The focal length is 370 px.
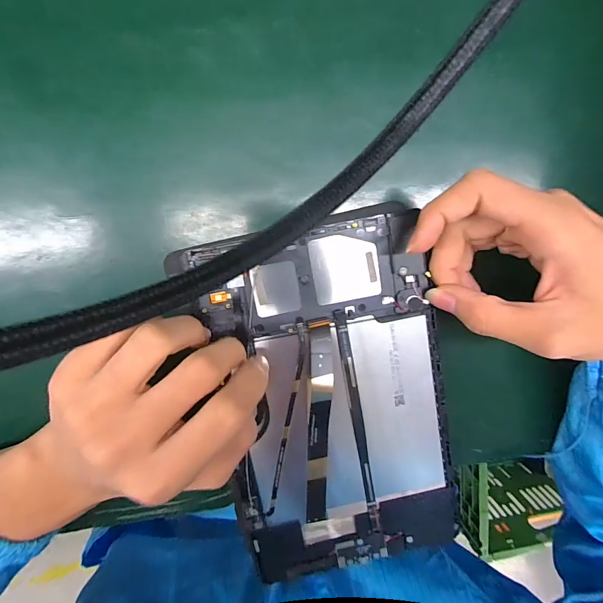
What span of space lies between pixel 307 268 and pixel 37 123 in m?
0.183

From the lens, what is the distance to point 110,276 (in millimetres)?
241

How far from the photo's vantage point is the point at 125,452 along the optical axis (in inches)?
6.37

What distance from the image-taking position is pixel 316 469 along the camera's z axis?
0.256 metres

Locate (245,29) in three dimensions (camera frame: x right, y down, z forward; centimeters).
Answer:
(-3.3, -16.3, 22.1)

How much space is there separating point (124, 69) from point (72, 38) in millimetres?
32

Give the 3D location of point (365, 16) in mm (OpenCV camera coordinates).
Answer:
(39, -175, 226)

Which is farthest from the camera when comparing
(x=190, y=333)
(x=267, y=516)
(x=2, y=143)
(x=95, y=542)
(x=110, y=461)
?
(x=95, y=542)

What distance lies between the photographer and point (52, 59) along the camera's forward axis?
0.216 m

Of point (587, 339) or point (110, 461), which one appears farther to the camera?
point (587, 339)

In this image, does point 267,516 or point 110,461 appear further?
point 267,516

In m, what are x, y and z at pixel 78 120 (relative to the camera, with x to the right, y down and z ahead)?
(-0.135, -0.109, 0.223)

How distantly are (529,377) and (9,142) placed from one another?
0.385m

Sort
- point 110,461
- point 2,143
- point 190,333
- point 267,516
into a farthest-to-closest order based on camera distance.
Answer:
point 267,516 → point 2,143 → point 190,333 → point 110,461

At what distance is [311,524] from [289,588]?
6.0 centimetres

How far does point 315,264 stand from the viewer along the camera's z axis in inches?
9.08

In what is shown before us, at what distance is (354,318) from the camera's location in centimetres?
23.8

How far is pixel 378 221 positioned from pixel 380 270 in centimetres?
3.1

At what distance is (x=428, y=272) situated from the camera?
9.23 inches

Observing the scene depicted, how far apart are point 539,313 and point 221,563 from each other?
12.09 inches

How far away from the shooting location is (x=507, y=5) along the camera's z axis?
2.93 inches

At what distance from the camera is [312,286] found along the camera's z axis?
232 millimetres
